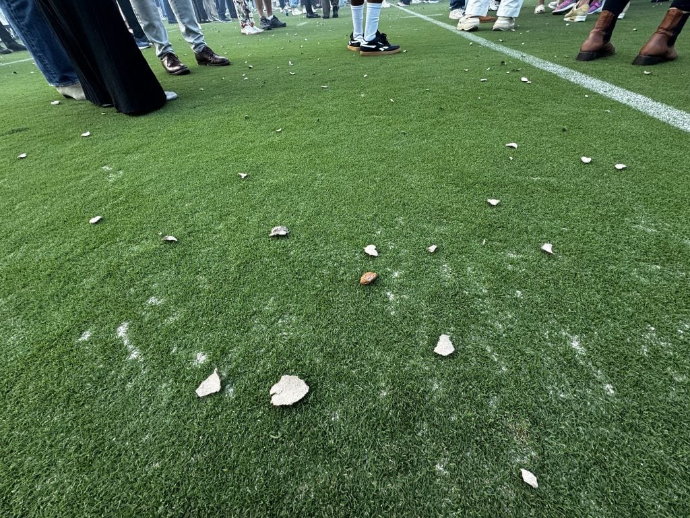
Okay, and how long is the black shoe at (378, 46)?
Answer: 0.25 metres
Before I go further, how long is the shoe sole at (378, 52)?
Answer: 0.26 metres
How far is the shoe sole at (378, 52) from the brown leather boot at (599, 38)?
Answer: 1.21 metres
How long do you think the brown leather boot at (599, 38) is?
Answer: 0.27 metres
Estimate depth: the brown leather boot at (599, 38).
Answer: 1.99 metres
